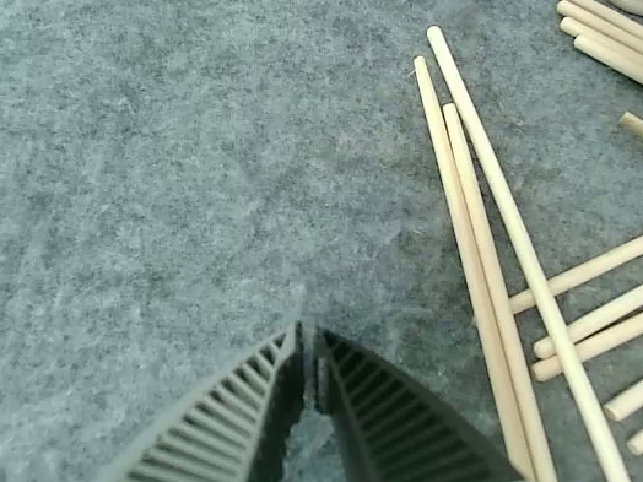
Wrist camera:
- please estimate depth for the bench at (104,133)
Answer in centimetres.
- Its depth is about 18.4 centimeters.
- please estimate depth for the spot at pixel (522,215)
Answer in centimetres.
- Its depth is about 17.9 centimeters.
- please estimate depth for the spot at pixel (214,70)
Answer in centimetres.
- Its depth is about 19.6 centimeters.
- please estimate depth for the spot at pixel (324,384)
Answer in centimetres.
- Its depth is about 12.1 centimeters.
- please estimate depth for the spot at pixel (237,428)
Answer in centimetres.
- Its depth is about 9.5 centimeters.
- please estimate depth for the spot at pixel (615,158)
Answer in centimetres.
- Its depth is about 18.8 centimeters.
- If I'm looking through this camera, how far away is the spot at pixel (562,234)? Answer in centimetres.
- It's about 17.7 centimeters away.
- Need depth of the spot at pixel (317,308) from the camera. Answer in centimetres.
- It's roughly 16.6 centimeters from the lens.
